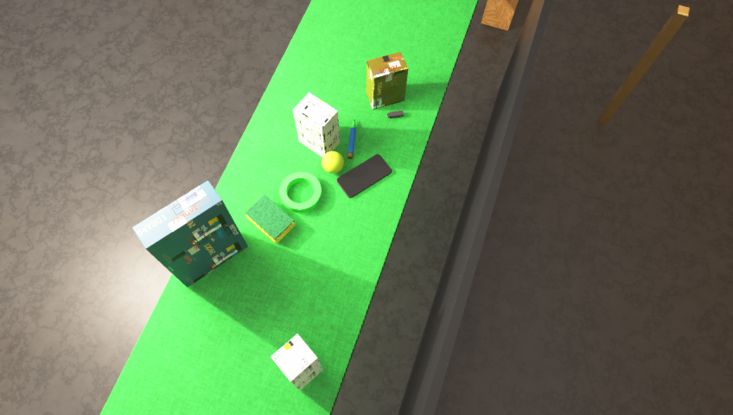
The 3D distance between the box at [386, 79] and pixel [73, 131] comes to 5 ft.
When pixel [296, 207] and pixel [207, 237] are compared by distance to the camera, the closer is pixel [207, 237].
The sponge at [270, 219] sits 5 ft from the camera.
The image puts the box at [386, 79] at a depth of 5 ft.
